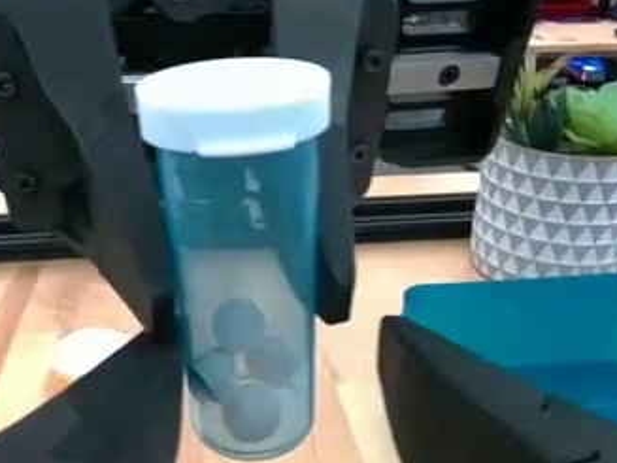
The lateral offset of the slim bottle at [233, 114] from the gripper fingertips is 9 mm to the left.
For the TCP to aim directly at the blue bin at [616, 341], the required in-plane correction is 266 mm to the right and 165 mm down.
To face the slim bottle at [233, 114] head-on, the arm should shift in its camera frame up.
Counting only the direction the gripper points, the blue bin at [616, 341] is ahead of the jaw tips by 278 mm.
